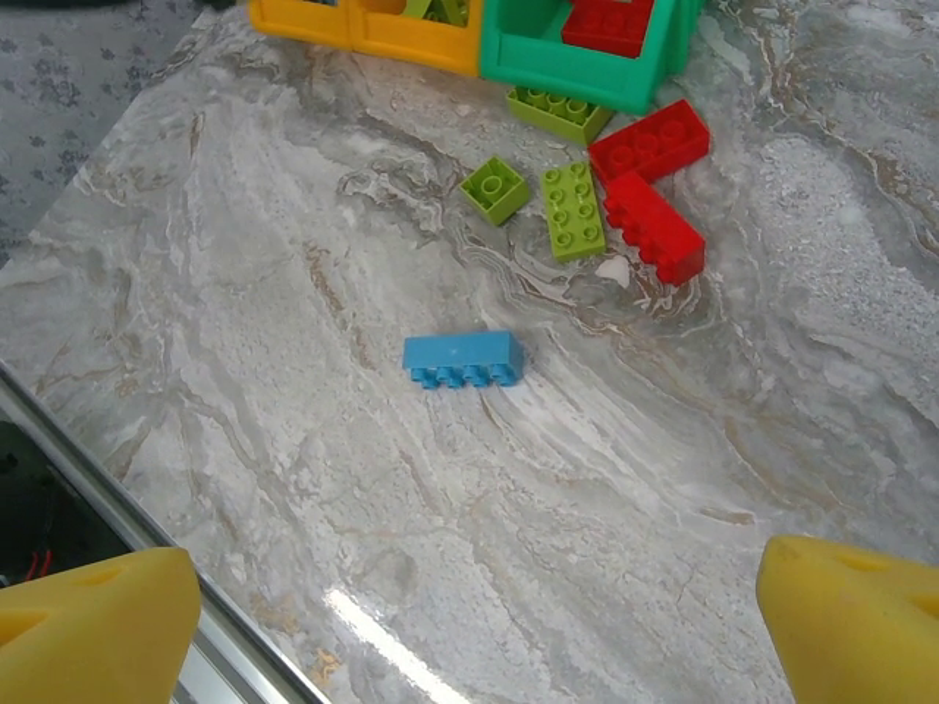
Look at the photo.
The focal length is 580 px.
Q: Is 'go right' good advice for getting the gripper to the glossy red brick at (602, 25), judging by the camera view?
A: Yes
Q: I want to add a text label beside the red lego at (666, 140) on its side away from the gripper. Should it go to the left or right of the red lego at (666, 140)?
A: Right
